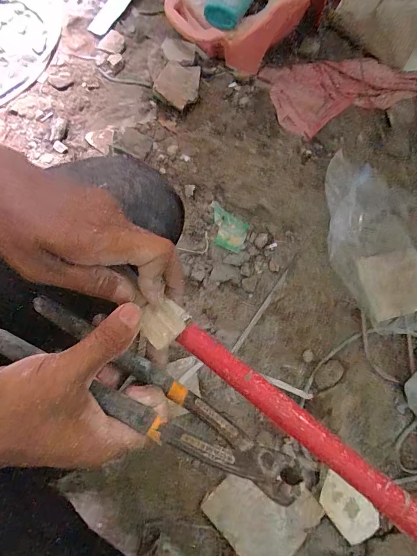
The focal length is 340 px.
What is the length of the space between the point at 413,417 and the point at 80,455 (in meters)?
0.57

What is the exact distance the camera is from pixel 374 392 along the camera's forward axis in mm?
576

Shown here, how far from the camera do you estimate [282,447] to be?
1.860ft

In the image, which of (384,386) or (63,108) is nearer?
(384,386)

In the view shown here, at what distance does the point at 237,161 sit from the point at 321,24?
1.245 ft

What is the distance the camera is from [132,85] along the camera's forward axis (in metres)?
0.75

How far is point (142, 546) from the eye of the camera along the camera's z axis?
1.664ft

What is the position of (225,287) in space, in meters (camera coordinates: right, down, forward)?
(0.029, 0.016, 0.623)

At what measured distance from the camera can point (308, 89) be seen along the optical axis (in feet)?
2.43

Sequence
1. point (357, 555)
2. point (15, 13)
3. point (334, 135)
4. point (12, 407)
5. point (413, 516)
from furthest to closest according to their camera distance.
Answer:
point (15, 13) > point (334, 135) > point (357, 555) > point (413, 516) > point (12, 407)

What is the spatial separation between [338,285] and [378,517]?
1.182ft

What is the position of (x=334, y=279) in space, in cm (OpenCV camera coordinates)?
(23.0, 0.2, 63.6)

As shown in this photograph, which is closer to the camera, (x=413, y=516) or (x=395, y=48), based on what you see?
(x=413, y=516)

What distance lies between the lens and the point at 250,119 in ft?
2.38

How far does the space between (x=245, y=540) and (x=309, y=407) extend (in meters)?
0.22

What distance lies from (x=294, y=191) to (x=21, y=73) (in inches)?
27.04

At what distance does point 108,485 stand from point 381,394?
46.4cm

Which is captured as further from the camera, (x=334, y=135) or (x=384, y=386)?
(x=334, y=135)

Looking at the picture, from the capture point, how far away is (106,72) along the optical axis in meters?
0.78

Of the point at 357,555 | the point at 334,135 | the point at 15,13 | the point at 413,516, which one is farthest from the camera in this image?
the point at 15,13

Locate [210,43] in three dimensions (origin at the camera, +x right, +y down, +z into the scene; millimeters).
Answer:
(4, -512, 733)

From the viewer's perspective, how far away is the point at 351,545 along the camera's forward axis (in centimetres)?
52.2

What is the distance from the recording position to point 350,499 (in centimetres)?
52.0
